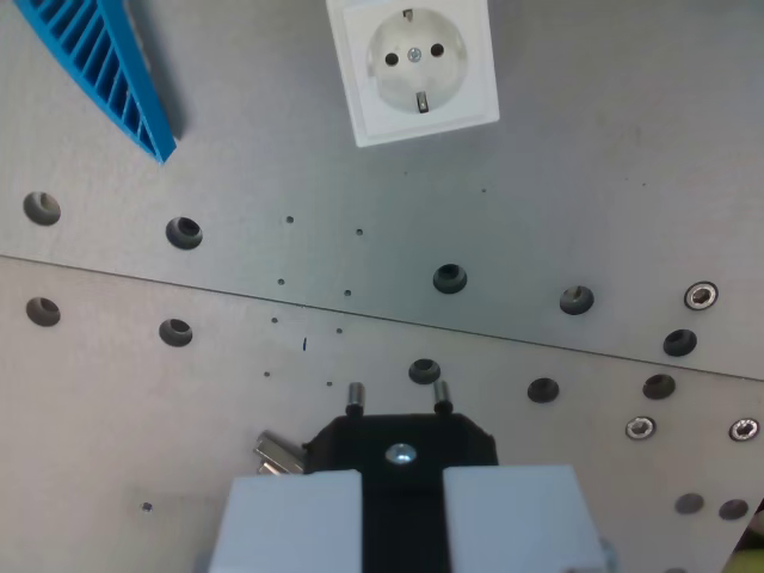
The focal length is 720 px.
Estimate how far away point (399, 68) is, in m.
0.304
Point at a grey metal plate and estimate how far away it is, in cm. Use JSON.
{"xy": [618, 170], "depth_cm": 35.9}
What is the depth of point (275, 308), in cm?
39.5
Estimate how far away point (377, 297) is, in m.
0.392
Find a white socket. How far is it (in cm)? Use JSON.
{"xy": [414, 59], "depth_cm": 30.2}
